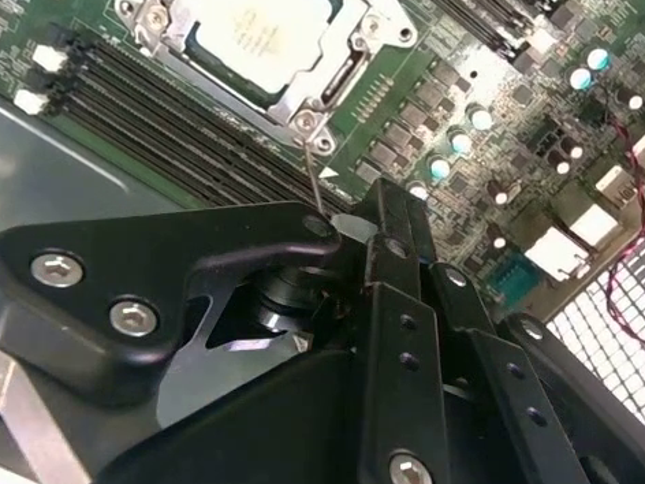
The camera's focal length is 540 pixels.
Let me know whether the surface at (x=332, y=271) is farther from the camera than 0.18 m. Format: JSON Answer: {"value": false}
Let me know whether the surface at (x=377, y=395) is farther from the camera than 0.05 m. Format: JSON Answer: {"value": true}
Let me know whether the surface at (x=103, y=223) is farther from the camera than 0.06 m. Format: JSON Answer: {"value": true}
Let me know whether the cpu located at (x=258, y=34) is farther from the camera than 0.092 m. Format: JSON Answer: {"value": true}
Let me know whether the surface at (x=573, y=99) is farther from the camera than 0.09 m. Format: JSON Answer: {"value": true}
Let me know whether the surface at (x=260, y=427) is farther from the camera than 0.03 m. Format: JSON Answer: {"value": true}
